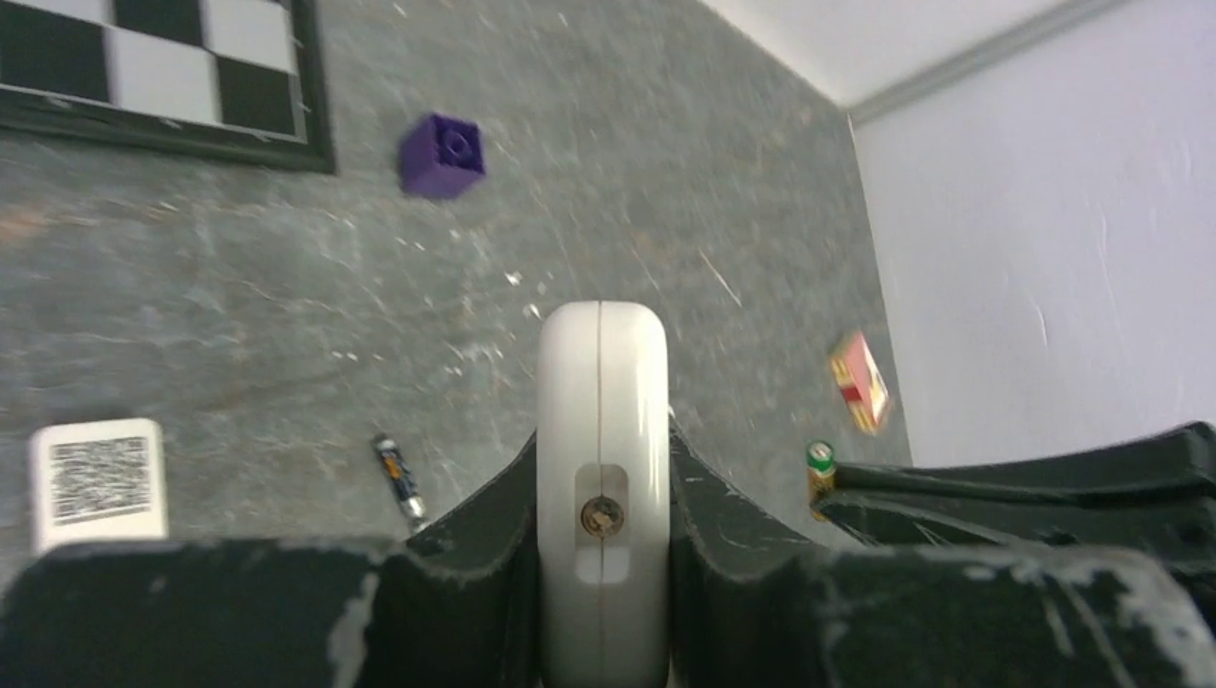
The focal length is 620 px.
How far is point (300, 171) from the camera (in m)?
0.309
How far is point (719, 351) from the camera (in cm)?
53.8
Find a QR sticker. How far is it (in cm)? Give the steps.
Pixel: (99, 469)
Edge pixels: (97, 442), (104, 517)
Size in pixels = √((104 - 97)² + (517 - 442)²) = 75 px
True size ≈ 2.7 cm
Distance = focal length × true size / size in pixels = 620 × 2.7 / 75 = 22.3 cm
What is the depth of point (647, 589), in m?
0.073
